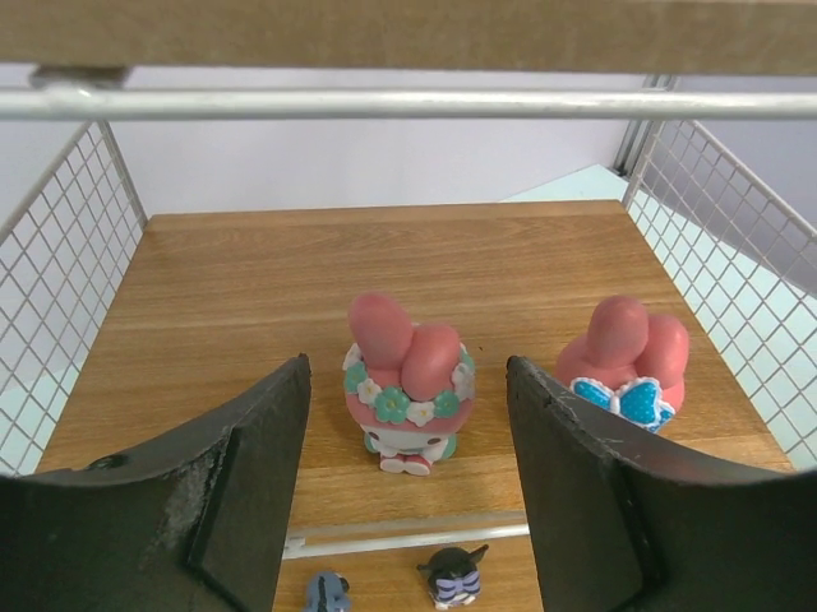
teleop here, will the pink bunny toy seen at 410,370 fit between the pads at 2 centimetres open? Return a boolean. False
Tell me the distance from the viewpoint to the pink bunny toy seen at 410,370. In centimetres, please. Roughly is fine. In camera coordinates, the pink bunny toy seen at 410,370 has a depth of 15 centimetres.
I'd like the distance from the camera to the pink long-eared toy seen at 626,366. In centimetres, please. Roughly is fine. The range from the camera to the pink long-eared toy seen at 626,366 is 16 centimetres.
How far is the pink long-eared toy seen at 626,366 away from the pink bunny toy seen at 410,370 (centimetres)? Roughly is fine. The pink long-eared toy seen at 626,366 and the pink bunny toy seen at 410,370 are 7 centimetres apart.
